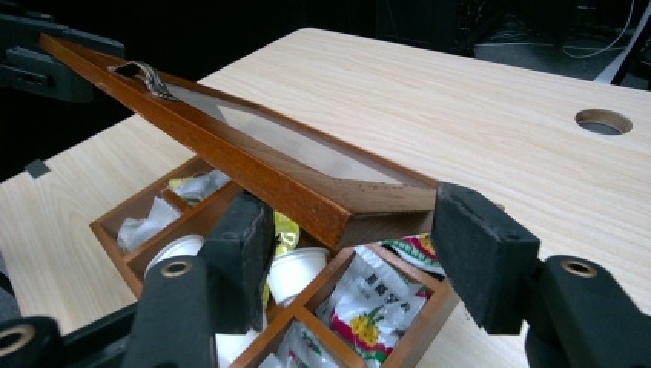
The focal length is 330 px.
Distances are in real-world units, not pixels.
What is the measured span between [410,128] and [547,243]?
0.191 meters

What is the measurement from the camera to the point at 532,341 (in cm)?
6.4

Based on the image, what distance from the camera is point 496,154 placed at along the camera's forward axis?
0.347m

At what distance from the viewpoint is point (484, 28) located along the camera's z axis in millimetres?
1842

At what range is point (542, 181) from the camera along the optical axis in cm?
31.1

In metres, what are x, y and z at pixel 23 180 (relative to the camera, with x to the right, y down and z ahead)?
(-0.398, -0.005, 0.437)

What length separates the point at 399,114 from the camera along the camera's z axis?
1.384 feet

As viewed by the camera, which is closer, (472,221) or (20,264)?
(472,221)

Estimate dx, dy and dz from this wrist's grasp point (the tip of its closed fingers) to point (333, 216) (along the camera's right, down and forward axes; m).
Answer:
(-0.007, 0.000, -0.046)

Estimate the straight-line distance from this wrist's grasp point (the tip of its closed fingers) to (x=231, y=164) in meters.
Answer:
0.044

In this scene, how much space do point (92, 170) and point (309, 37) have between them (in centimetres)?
44.4

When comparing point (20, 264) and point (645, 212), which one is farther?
point (20, 264)

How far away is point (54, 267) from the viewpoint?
0.319 m

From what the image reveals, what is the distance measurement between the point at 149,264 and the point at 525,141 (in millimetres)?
376

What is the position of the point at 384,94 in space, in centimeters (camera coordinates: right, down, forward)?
(8.3, -12.4, 46.2)

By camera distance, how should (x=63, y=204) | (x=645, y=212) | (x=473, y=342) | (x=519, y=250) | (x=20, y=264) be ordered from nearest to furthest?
(x=519, y=250) → (x=473, y=342) → (x=645, y=212) → (x=20, y=264) → (x=63, y=204)

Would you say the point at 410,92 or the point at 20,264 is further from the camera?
the point at 410,92

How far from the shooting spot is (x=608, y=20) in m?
1.794

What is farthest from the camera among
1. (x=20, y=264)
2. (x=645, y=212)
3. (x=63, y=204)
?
(x=63, y=204)

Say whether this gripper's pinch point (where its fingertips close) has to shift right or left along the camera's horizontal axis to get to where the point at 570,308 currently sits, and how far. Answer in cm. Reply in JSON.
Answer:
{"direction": "right", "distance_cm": 3.0}

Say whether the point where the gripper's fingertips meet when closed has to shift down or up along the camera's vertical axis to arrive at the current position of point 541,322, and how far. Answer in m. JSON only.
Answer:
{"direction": "down", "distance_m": 0.019}

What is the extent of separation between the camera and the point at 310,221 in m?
0.070

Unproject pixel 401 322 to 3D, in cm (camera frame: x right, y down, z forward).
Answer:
(4.7, 8.5, 20.3)

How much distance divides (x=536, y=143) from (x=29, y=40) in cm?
45.1

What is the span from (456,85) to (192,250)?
0.392 m

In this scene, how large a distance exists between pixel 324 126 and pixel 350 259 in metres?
0.237

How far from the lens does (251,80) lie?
0.551 meters
